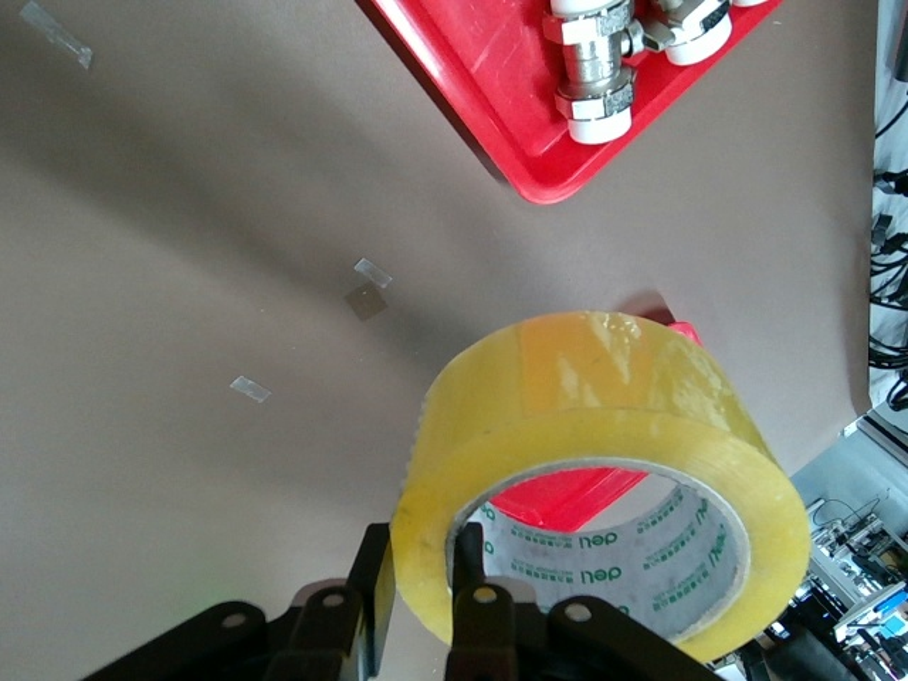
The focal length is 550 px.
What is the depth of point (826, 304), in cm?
71.7
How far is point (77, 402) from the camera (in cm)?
36.8
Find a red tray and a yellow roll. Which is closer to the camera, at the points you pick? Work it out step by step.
Red tray: at (487, 57), depth ≈ 33.3 cm
Yellow roll: at (575, 389), depth ≈ 13.4 cm
Compare the depths: 13.4 < 33.3
Closer to the camera: yellow roll
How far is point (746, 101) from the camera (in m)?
0.442
